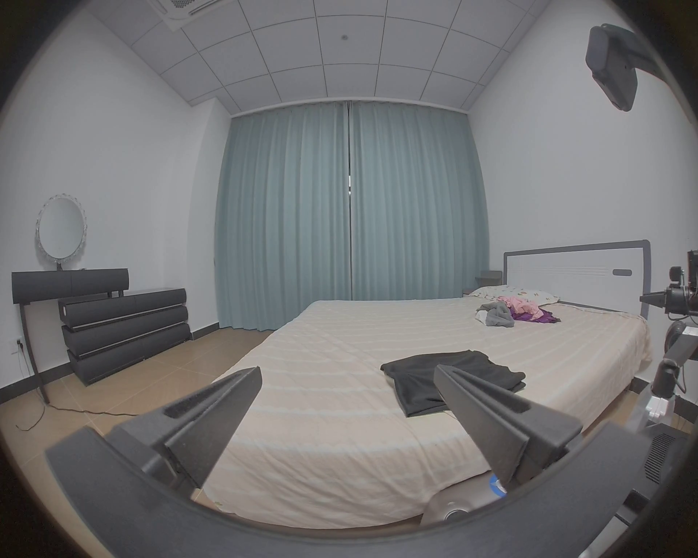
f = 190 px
What depth would a depth sensor at the camera report for the point at <317, 143> in centimeters? Round it.
Around 190 cm
How far back from the lens is the point at <331, 126> in centimeters? Round it.
Around 188 cm
Distance of the point at <438, 275> from the lens in centimeters? Round it.
Around 196 cm
What's the depth of the point at <255, 304> in this frame in centimeters? Round it.
Around 201 cm
